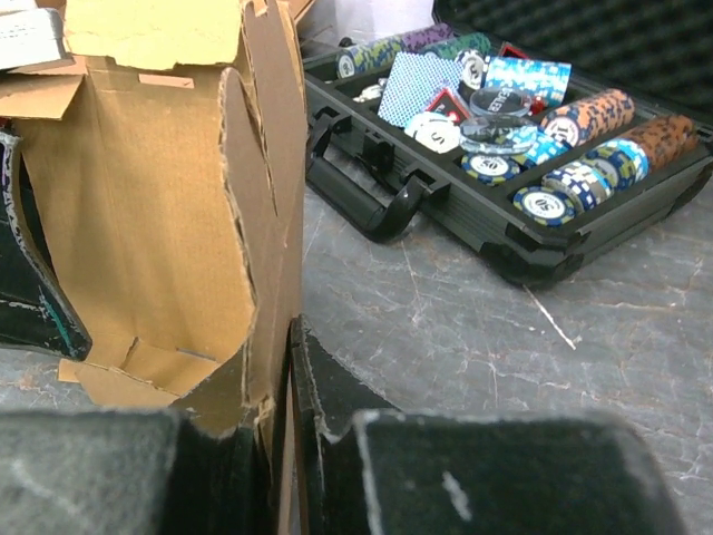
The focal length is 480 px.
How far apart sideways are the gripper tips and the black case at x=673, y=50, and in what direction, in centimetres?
31.0 centimetres right

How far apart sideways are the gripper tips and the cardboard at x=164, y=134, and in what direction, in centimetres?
5.8 centimetres left

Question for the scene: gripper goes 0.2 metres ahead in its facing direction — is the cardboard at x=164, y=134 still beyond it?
Nope

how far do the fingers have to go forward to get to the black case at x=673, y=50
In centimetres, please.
About 29.6 centimetres

